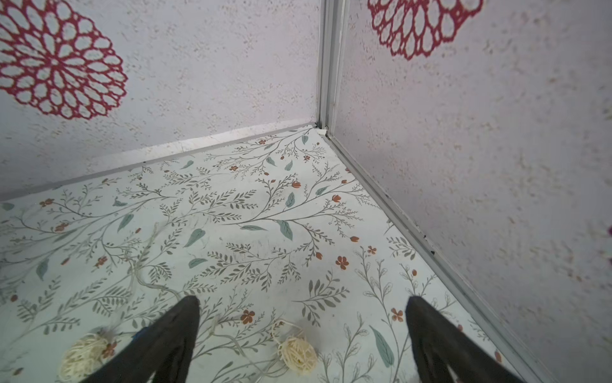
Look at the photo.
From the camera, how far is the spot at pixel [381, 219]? 32.8 cm
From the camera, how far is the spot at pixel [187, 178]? 39.2 cm
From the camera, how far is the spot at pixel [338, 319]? 23.8 cm
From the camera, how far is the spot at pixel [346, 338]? 22.7 cm
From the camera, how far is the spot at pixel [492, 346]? 22.1 cm
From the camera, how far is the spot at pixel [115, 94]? 37.9 cm
